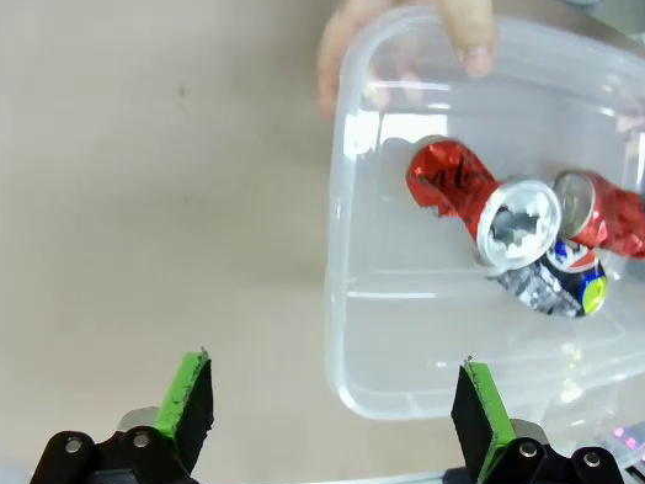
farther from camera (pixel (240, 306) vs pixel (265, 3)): pixel (240, 306)
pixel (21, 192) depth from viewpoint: 34 centimetres
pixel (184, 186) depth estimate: 37 centimetres
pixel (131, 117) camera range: 34 centimetres
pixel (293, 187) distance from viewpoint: 39 centimetres
